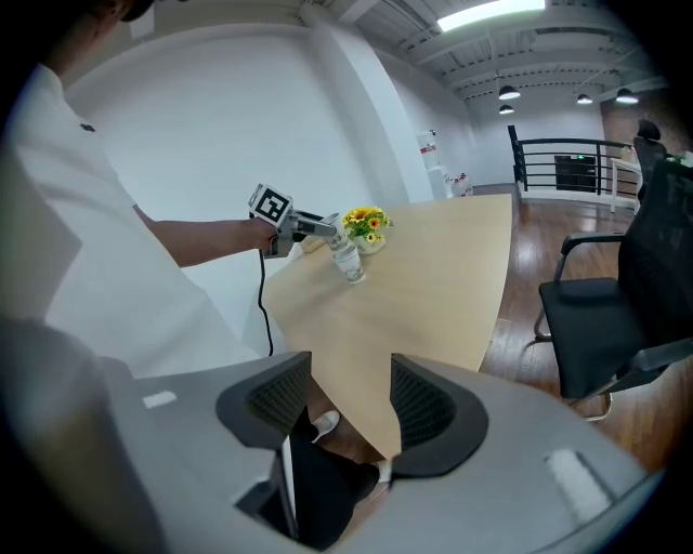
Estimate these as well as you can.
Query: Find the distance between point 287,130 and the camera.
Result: Roughly 84.4 centimeters.
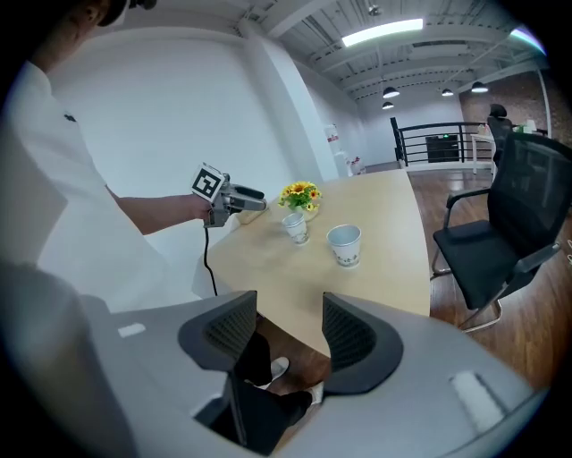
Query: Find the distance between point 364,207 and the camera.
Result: Roughly 49.4 centimeters.
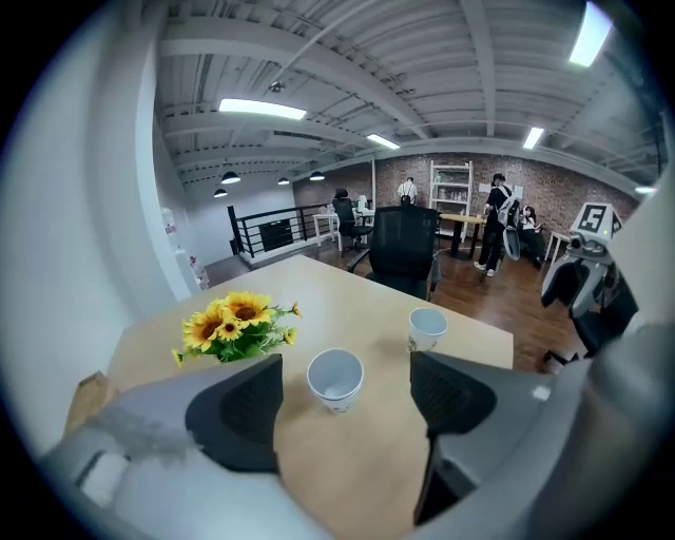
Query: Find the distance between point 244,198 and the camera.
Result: Roughly 487.3 centimeters.
